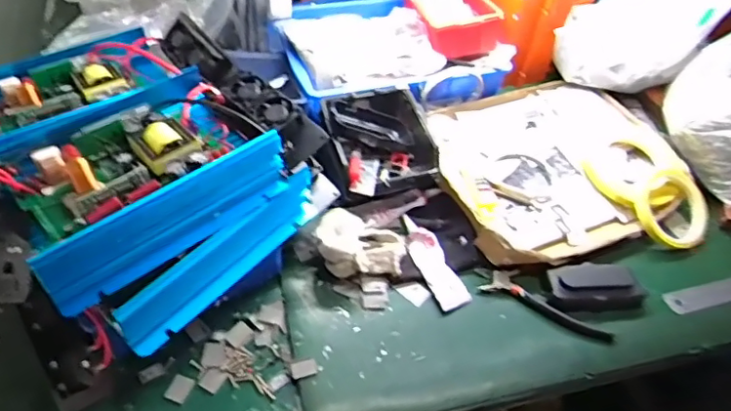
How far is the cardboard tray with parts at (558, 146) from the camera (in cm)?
74.4
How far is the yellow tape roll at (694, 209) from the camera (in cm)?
69.3
